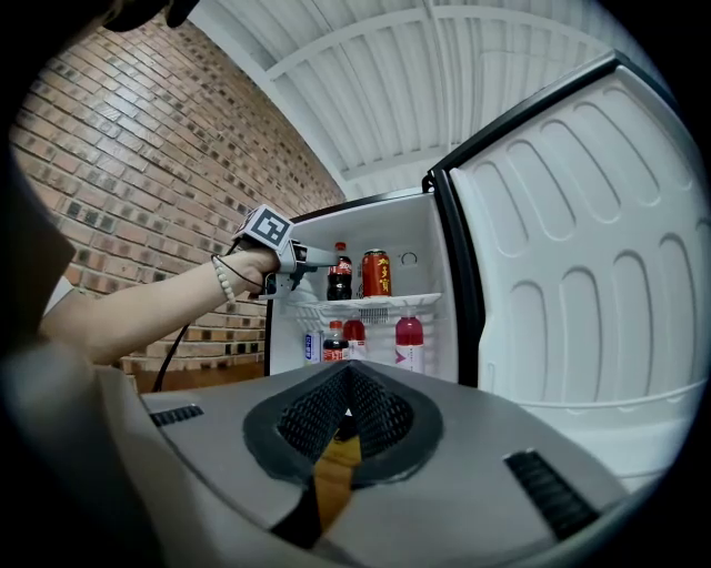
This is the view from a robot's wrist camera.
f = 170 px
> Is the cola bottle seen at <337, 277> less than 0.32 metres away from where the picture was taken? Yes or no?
No.
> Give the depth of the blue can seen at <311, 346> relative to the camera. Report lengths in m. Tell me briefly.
Roughly 0.408 metres from the viewpoint.
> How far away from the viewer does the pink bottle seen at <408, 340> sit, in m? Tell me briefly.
The camera is 0.349 metres from the pink bottle seen at <408, 340>.
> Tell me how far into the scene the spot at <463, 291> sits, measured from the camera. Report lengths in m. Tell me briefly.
0.199 metres or so.
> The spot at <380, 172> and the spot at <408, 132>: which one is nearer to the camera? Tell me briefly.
The spot at <408, 132> is nearer.
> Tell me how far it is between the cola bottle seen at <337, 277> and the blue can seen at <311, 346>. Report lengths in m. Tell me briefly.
Around 0.190 metres, point to point.
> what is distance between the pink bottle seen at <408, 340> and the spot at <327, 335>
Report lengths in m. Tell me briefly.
Somewhere around 0.186 metres.
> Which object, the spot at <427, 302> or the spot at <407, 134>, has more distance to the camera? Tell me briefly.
I'd go with the spot at <407, 134>.
